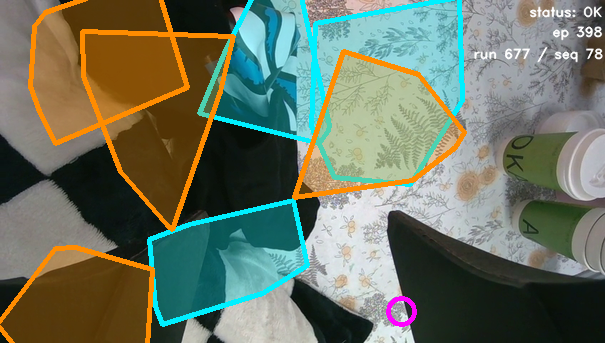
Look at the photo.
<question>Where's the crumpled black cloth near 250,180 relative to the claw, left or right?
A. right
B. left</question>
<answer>B.</answer>
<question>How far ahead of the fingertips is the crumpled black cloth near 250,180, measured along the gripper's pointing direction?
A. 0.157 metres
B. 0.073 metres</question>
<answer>B.</answer>
